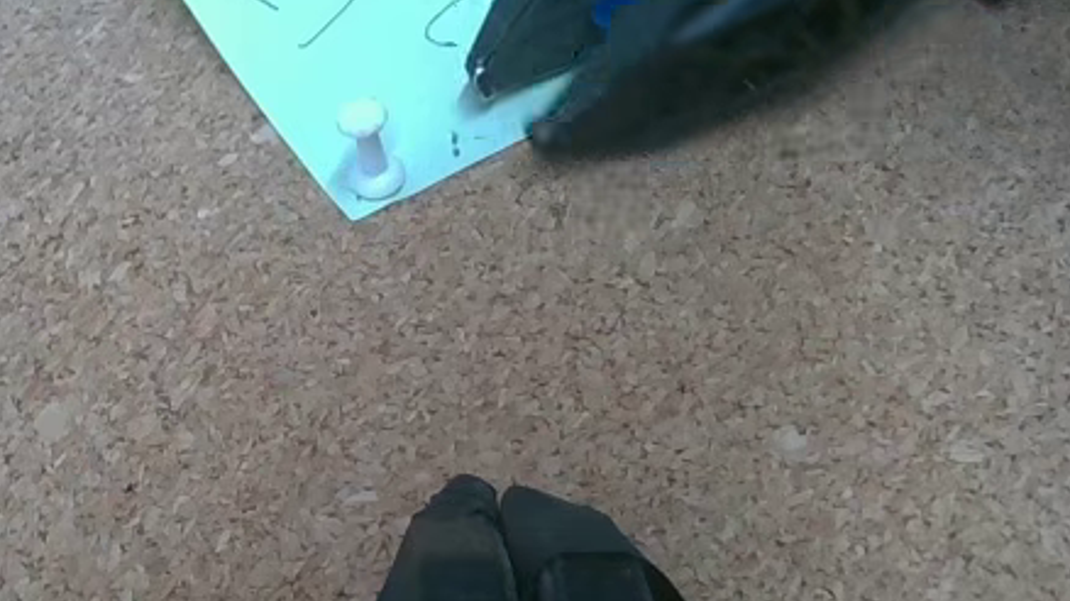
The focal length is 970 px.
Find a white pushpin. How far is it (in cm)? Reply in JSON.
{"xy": [379, 172], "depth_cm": 13.2}
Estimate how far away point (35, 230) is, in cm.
13.4
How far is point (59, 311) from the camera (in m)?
0.126
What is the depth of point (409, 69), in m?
0.146
